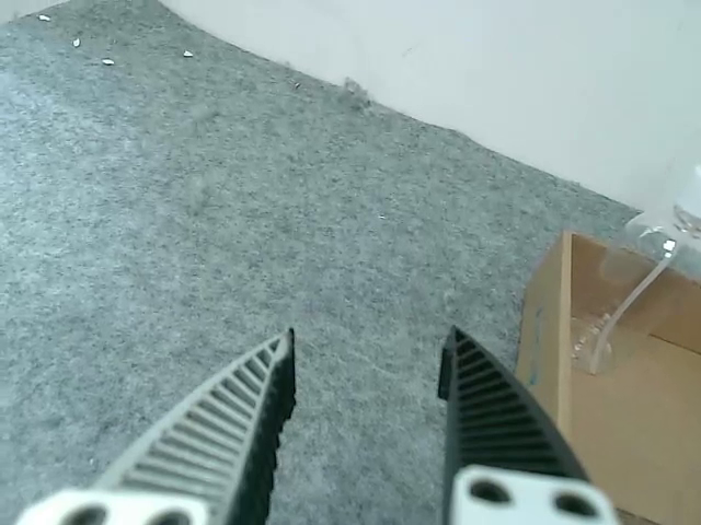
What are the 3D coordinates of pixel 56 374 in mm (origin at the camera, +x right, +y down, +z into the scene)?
(-131, 50, 223)

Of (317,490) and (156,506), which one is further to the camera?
(317,490)

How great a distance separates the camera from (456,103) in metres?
0.418

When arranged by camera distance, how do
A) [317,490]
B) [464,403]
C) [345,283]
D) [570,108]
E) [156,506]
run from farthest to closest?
[570,108], [345,283], [317,490], [464,403], [156,506]

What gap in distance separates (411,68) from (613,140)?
0.171m

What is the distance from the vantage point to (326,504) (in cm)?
20.7

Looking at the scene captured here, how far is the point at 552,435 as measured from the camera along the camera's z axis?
0.287ft

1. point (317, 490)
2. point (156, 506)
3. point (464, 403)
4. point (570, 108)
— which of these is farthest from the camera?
point (570, 108)

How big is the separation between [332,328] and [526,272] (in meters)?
0.143

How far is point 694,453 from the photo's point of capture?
254 mm

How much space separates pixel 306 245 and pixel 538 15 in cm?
23.8

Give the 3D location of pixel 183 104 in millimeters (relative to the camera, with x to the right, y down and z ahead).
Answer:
(-128, -124, 385)

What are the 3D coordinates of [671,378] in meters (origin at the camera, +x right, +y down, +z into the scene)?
(0.187, 0.066, 0.286)

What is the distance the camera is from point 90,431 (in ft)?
0.686

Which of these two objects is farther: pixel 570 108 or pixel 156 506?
pixel 570 108

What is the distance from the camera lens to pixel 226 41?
0.468 m

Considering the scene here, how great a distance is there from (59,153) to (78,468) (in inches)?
8.37

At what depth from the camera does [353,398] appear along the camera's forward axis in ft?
0.794

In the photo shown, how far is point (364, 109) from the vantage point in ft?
1.413

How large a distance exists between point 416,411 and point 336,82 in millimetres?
317

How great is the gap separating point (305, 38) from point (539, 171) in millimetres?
234

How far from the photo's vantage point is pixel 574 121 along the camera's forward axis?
390 mm

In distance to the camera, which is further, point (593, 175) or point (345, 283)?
point (593, 175)
